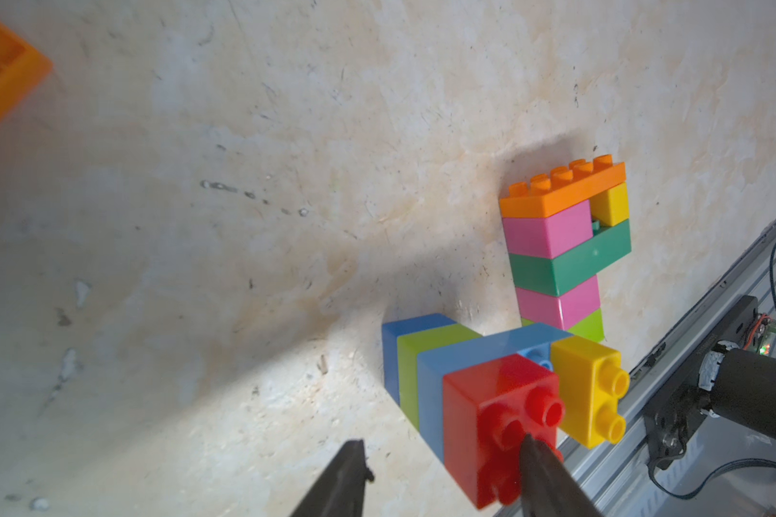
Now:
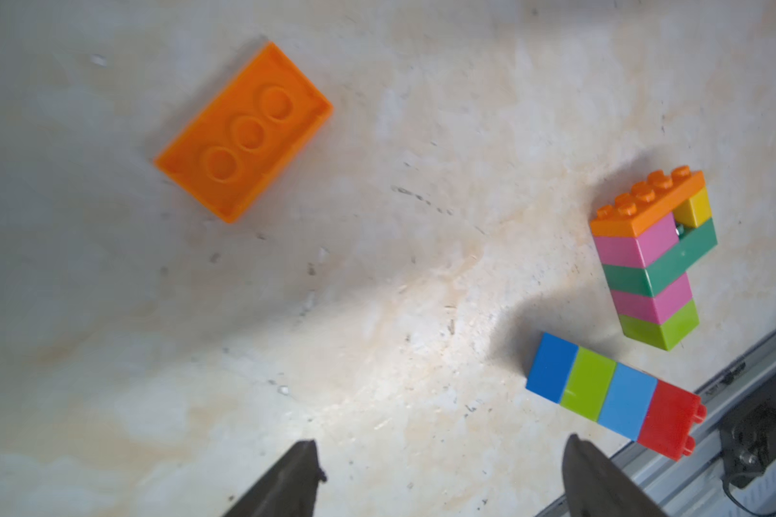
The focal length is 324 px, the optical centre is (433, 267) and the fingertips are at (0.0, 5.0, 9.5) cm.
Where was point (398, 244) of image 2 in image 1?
[222, 263]
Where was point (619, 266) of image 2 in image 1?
[525, 256]
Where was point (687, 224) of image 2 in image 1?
[603, 221]
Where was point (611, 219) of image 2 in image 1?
[521, 195]
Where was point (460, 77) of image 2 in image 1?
[297, 18]
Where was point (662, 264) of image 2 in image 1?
[572, 259]
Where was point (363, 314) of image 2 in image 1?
[174, 369]
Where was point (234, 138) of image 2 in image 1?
out of view
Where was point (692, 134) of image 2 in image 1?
[607, 106]
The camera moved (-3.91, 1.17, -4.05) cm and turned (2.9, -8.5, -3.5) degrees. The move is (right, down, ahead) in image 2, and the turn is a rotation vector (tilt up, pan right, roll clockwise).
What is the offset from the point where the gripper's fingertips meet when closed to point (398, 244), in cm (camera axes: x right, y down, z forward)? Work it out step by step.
Same point in image 1: (222, 263)
Lens distortion: small
Corrected for the turn = (222, 263) rotated by (-2.9, 8.5, 3.5) degrees = (285, 269)
Disparity in x = 285 - 398 = -113 px
Pixels from centre = 285 - 433 = -148 px
Depth = (focal length * move right - pixels from centre * move ahead) / disparity = (324 * (-3.91) - (-148) * (-4.05)) / (-113) = (-1266.84 - 599.4) / (-113) = -1866.24 / (-113) = 16.5 cm
Right of the camera = (x - centre x) * depth / focal length = (398 - 433) * 16.5 / 324 = -1.8 cm
Down from the camera = (y - centre y) * depth / focal length = (244 - 267) * 16.5 / 324 = -1.2 cm
Offset = (right, down, depth) - fingertips = (-1.8, -1.2, 16.5) - (0.0, 5.0, 9.5) = (-1.8, -6.2, 7.0) cm
Between the fingers? no
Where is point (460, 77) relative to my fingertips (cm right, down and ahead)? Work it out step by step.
Same point in image 1: (297, 18)
Lens distortion: small
Corrected for the turn = (297, 18) rotated by (-2.9, 8.5, 3.5) degrees = (368, 48)
Disparity in x = 368 - 460 = -92 px
Pixels from centre = 368 - 433 = -65 px
Depth = (focal length * move right - pixels from centre * move ahead) / disparity = (324 * (-3.91) - (-65) * (-4.05)) / (-92) = (-1266.84 - 263.25) / (-92) = -1530.09 / (-92) = 16.6 cm
Right of the camera: about 1.4 cm
Down from the camera: about -9.2 cm
Offset = (right, down, depth) - fingertips = (1.4, -9.2, 16.6) - (0.0, 5.0, 9.5) = (1.4, -14.2, 7.1) cm
Between the fingers? no
